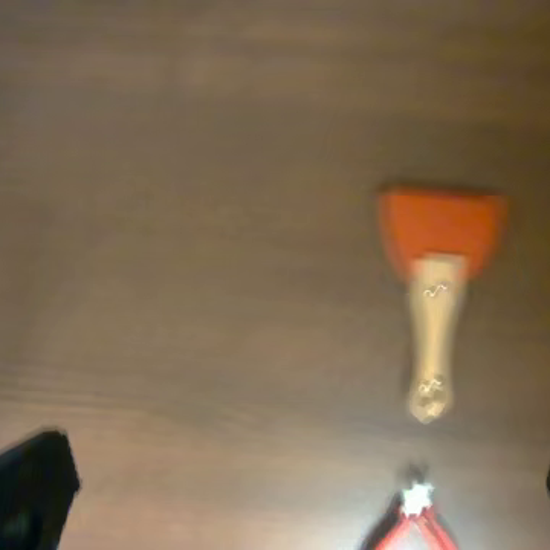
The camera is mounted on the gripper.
> What side-to-side motion aligns the claw with the orange blade? (Unit: m)
From here, 0.109 metres right.
> What's the sideways correction so the jaws line up with the pale handle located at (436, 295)? (Unit: m)
Should be 0.102 metres right.
> How much more forward travel do the fingers need to be level with the orange blade? (Unit: m)
Close to 0.328 metres.
